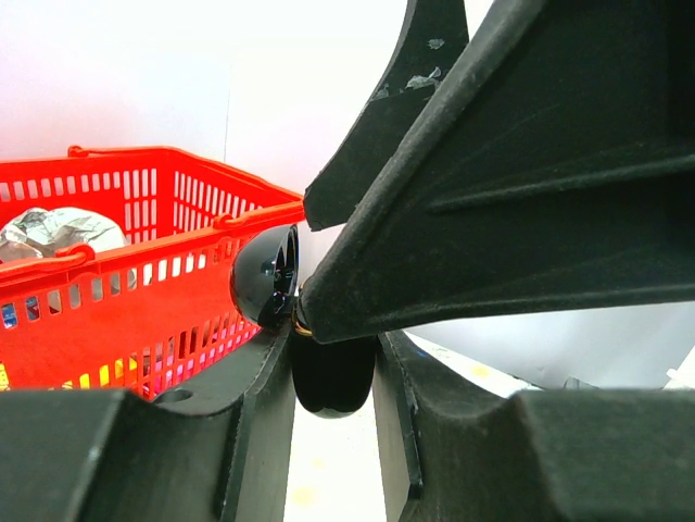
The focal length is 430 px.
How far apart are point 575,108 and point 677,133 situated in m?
0.018

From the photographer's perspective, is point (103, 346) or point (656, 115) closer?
point (656, 115)

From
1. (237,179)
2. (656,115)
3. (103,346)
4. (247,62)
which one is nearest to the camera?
(656,115)

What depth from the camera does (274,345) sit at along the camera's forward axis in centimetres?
10.5

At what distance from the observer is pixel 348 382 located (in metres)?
0.104

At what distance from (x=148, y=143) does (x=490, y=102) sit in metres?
0.760

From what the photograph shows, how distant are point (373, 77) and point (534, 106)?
26.97 inches

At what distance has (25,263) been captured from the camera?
296 millimetres

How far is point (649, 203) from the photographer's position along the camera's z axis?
0.077m

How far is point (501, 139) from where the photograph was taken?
73mm

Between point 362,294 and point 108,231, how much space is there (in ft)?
1.652

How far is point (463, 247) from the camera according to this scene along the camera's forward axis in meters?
0.082

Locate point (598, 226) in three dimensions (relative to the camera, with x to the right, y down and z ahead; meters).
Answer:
(0.048, -0.007, 0.079)

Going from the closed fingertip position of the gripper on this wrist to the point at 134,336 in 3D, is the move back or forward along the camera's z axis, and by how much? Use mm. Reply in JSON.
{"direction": "forward", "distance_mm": 268}

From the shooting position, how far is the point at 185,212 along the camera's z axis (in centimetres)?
69.3

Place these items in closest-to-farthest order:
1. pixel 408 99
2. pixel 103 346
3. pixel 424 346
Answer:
pixel 408 99 < pixel 103 346 < pixel 424 346

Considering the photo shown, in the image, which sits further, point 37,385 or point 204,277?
point 204,277

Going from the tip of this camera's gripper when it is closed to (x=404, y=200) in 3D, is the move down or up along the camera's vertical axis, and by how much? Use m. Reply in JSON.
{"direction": "up", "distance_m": 0.030}

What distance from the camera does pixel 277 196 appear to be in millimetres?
570

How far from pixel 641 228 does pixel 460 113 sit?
0.134ft

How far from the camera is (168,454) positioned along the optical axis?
0.137 ft

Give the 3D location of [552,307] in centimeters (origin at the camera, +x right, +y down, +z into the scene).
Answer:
(4.1, 0.8, 8.1)

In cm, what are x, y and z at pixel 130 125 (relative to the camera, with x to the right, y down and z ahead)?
(-33.6, -22.4, 68.1)

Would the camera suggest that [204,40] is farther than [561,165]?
Yes

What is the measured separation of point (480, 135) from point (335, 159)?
99 mm

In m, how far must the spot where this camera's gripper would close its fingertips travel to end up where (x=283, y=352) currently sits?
0.047

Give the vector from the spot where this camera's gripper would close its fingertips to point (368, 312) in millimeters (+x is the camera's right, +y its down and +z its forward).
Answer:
(7, -8, -62)
